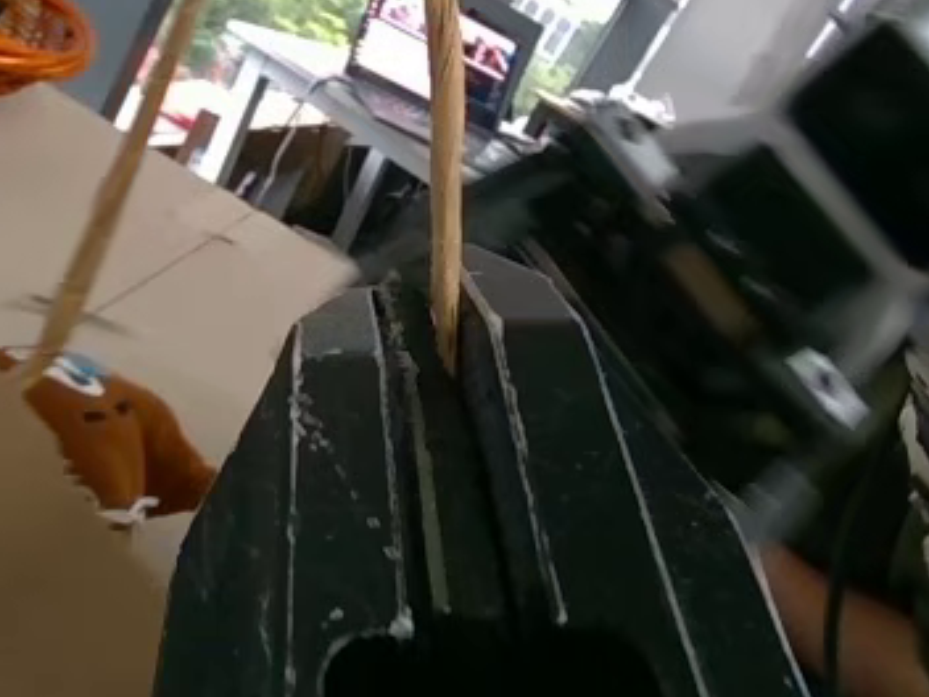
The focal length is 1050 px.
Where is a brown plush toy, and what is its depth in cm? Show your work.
Position in the image: (125, 450)
Edge pixels: (60, 356), (173, 513)
Apparent size = √((173 - 60)² + (513 - 356)²) = 193 px
Physical size ≈ 6.2 cm
Depth = focal length × physical size / apparent size = 1050 × 6.2 / 193 = 33.7 cm
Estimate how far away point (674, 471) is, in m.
0.06
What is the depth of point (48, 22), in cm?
66.2
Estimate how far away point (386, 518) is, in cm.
6.1
